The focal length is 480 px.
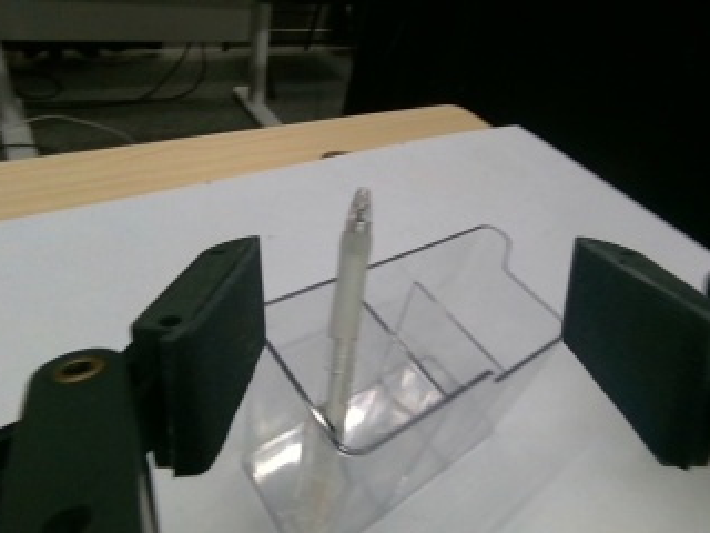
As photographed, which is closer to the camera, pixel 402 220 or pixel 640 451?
pixel 640 451

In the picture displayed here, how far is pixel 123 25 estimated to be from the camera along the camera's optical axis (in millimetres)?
1274

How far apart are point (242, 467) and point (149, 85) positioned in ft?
6.01

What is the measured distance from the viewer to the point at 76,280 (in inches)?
11.31

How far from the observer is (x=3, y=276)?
0.922 feet

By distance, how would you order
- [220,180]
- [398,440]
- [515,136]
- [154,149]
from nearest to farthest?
[398,440] → [220,180] → [154,149] → [515,136]

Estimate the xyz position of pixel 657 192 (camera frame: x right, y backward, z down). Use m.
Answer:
(0.503, -0.766, -0.123)

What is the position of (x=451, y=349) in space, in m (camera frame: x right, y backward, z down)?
(0.050, -0.246, 0.043)

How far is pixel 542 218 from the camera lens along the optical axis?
0.44 metres

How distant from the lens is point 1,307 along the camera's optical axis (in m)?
0.27

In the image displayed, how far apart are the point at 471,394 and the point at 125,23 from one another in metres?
1.44

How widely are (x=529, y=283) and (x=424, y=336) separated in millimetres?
158

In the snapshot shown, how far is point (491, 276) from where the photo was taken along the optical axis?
23.2 cm

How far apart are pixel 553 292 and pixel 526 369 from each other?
0.19 metres

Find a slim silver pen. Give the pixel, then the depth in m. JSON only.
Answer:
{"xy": [342, 316], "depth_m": 0.177}

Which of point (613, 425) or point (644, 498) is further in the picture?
point (613, 425)

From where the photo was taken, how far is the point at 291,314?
0.594 feet

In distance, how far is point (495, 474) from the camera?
244 mm
